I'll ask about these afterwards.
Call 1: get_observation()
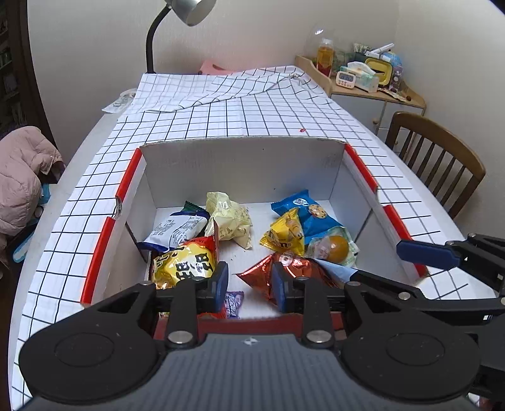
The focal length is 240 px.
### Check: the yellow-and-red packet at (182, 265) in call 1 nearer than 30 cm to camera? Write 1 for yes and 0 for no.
1

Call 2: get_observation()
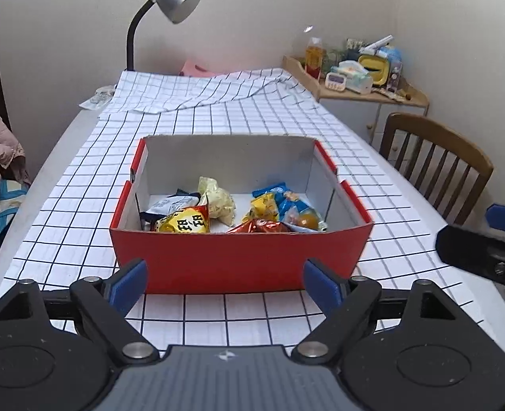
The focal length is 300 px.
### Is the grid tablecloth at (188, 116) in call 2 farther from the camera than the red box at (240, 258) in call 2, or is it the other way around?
Looks like the grid tablecloth.

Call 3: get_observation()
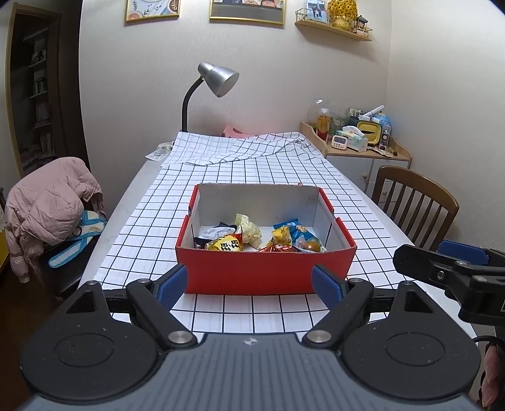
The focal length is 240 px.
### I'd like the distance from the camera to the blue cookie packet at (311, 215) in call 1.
The camera is 29.0 cm from the blue cookie packet at (311, 215) in call 1.

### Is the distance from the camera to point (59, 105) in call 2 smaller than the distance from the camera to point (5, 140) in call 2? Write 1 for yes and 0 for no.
0

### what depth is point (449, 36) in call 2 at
The camera is 89.1 cm from point (449, 36) in call 2.

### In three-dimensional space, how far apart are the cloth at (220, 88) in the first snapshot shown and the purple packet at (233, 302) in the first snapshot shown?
Looks like 71.1 cm.

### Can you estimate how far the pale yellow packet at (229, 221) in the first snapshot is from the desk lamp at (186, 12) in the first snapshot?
Around 67.0 cm.

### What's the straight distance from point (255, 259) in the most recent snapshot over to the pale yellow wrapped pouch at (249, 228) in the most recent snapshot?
That's roughly 15.1 cm.

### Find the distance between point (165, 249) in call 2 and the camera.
Roughly 27.9 cm from the viewpoint.

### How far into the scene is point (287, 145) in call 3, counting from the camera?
Estimated at 104.6 cm.

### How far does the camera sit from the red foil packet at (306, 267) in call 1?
The red foil packet at (306, 267) in call 1 sits about 21.5 cm away.

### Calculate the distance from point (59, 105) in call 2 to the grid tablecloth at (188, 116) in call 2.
Around 70.5 cm.

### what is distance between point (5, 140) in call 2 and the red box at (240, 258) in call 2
Around 106.2 cm.

